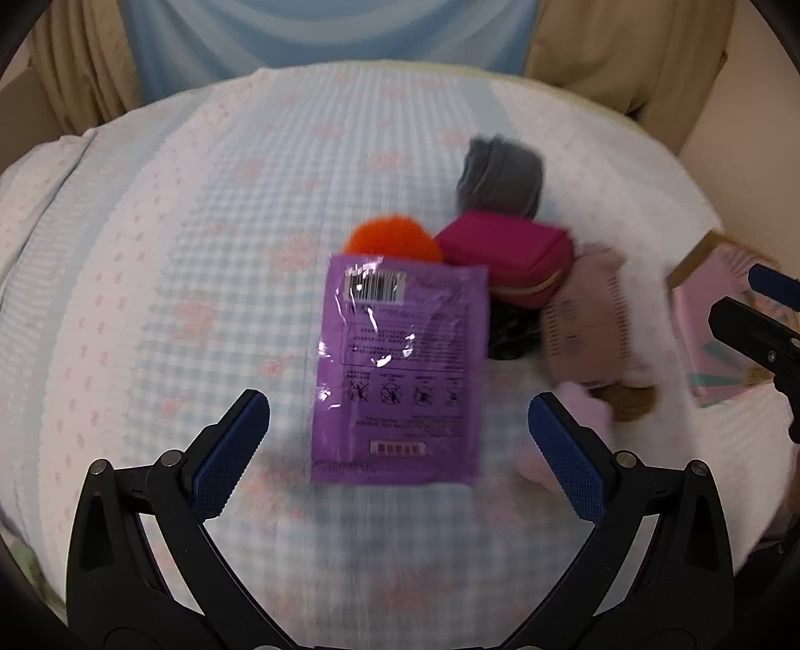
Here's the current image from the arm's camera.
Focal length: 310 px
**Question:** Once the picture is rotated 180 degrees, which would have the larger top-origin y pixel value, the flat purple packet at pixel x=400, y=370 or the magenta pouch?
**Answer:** the magenta pouch

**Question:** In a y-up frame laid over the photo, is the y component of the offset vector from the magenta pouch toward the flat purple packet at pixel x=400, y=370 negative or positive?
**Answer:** negative

